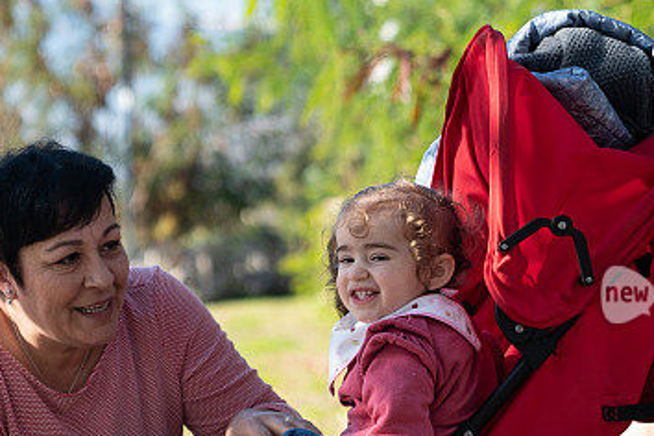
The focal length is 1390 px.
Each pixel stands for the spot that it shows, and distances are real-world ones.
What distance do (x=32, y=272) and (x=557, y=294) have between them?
3.53 ft

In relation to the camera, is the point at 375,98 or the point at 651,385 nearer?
the point at 651,385

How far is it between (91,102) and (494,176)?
972 inches

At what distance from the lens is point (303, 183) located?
3291 centimetres

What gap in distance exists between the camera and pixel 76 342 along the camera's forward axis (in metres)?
2.86

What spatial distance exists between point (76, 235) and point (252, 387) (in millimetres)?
673

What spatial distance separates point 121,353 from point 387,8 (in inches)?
189

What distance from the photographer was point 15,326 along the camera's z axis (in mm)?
2959

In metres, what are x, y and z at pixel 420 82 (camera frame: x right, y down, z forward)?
(0.42, -0.61, 6.27)

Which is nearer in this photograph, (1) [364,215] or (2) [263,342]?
(1) [364,215]

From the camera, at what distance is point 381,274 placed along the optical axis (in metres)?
2.50

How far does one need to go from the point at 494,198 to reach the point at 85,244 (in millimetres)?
867

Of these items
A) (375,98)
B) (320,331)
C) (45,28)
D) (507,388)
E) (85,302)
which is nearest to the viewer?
(507,388)

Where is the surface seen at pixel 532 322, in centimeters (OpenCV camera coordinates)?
(35, 18, 235)

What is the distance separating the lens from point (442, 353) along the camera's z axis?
95.1 inches

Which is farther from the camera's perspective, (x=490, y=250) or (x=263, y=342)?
(x=263, y=342)

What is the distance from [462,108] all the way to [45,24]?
944 inches

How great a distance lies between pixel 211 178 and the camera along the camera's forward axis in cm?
2869

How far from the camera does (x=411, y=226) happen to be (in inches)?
98.6

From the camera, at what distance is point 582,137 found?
2.44 m

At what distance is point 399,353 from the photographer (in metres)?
2.37

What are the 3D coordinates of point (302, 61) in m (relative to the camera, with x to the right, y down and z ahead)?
(-0.13, -0.83, 7.44)

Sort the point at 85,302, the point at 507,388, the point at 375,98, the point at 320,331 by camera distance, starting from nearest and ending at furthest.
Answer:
the point at 507,388
the point at 85,302
the point at 375,98
the point at 320,331
